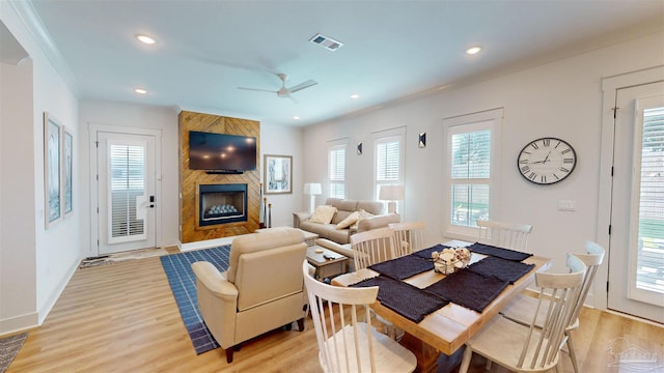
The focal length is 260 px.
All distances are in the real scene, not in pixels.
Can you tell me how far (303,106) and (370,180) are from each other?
6.71 ft

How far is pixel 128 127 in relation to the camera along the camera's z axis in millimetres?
5102

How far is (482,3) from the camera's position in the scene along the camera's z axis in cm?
218

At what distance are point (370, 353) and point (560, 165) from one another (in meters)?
3.29

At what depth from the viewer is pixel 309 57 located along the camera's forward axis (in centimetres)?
315

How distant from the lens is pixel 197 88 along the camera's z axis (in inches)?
167

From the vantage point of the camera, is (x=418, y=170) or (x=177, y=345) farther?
(x=418, y=170)

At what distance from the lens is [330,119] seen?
6.44 m

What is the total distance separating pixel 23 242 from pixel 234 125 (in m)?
3.97

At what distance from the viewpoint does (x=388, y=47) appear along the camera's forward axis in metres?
2.93

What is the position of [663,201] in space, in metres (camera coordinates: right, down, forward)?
(3.15, 0.14, 2.49)

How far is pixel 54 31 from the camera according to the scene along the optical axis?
8.57 feet

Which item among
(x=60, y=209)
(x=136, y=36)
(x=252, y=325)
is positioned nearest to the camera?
(x=252, y=325)

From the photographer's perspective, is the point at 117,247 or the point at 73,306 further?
the point at 117,247

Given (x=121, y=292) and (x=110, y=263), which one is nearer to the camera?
(x=121, y=292)

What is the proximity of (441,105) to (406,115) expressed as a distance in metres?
0.68

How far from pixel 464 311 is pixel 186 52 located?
12.0ft

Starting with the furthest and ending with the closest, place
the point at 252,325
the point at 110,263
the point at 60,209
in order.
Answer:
the point at 110,263 → the point at 60,209 → the point at 252,325

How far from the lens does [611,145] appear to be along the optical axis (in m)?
2.74

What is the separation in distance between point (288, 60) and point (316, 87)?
1017 mm

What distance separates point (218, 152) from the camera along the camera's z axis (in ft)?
18.6

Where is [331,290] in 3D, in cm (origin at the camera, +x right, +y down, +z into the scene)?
(0, 47, 118)

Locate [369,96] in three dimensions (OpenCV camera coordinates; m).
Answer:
(0.68, -1.60, 4.69)
